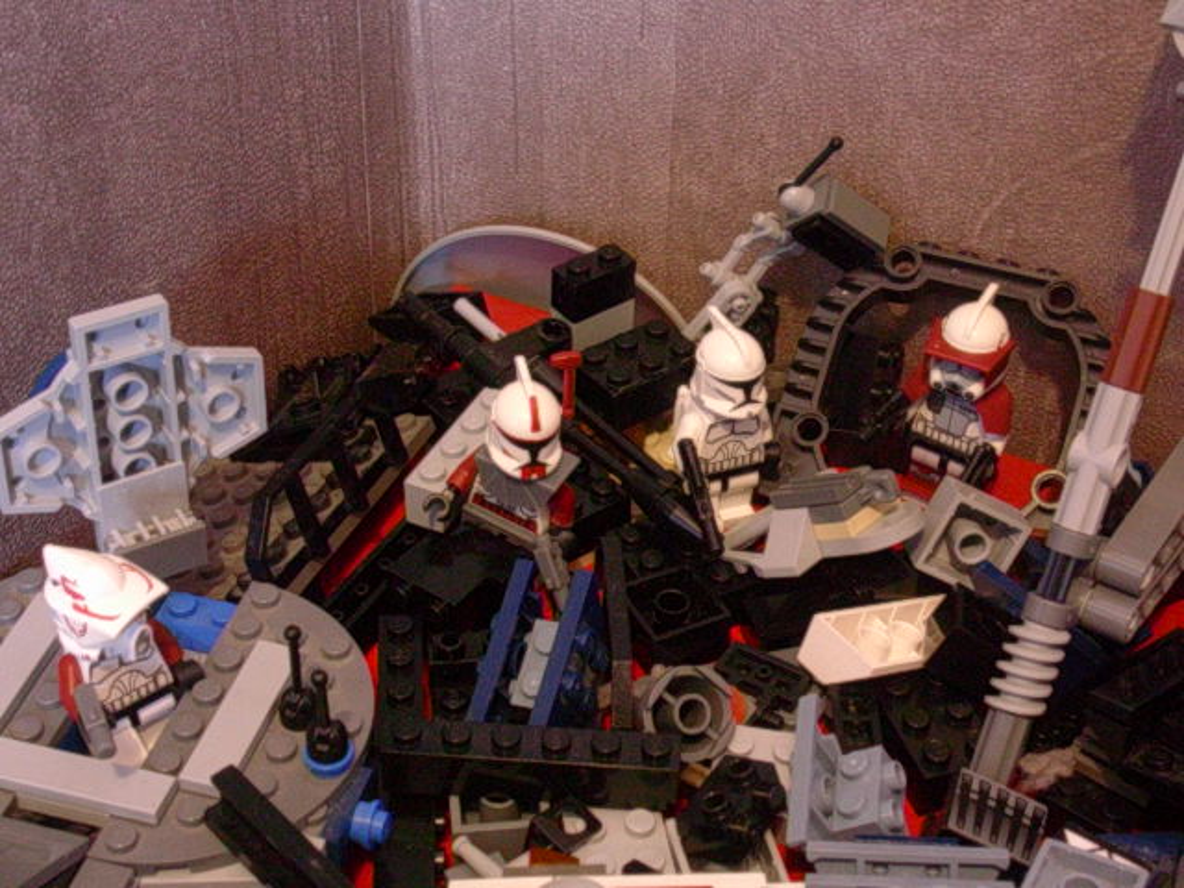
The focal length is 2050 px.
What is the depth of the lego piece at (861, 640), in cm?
34.8
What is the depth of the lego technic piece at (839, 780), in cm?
34.7
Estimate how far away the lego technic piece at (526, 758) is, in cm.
33.3
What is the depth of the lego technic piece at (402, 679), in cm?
34.7
